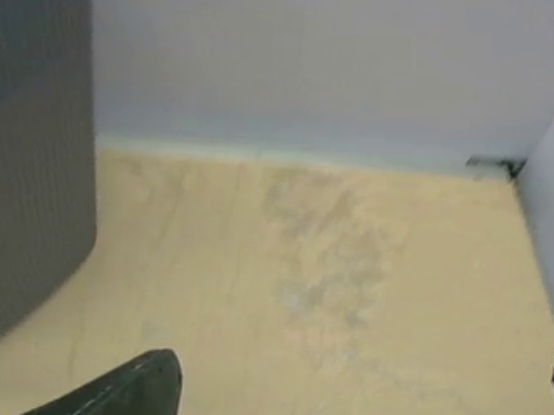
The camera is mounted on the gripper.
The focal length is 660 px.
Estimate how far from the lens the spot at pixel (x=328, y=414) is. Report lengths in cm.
Around 46.3cm

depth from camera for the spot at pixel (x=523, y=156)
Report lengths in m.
Around 0.671m

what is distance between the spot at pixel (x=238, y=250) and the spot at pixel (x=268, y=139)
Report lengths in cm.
Around 13.3cm

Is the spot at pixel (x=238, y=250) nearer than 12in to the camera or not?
No

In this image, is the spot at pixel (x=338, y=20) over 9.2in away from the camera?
Yes

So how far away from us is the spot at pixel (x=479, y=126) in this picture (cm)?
Around 64.0cm

